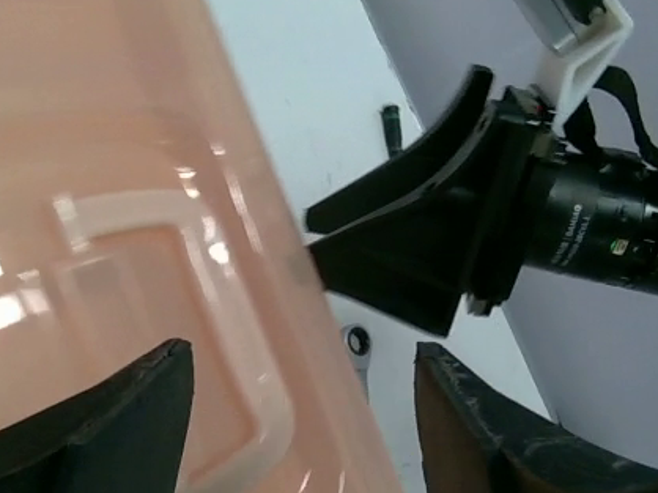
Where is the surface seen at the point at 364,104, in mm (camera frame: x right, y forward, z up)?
(37, 652, 146)

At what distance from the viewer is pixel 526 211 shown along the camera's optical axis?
252 mm

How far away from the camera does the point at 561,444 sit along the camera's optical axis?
0.08 meters

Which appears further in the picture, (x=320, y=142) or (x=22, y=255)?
(x=320, y=142)

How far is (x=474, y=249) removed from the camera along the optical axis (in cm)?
25.4

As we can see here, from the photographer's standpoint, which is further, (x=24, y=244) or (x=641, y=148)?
(x=24, y=244)

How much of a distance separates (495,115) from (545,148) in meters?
0.03

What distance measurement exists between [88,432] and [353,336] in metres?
0.47

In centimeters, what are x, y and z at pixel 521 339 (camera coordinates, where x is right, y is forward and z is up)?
(24.2, 77.1, -11.7)

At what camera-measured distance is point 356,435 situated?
0.51 metres

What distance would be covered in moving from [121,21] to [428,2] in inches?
14.31

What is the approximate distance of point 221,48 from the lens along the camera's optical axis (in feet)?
1.79

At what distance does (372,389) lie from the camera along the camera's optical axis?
0.55 metres

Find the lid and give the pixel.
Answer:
(22,216)

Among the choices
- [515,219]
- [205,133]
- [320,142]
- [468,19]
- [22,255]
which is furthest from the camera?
[468,19]

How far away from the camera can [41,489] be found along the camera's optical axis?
0.234ft

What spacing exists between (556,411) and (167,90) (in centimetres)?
59.9

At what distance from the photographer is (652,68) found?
590 mm
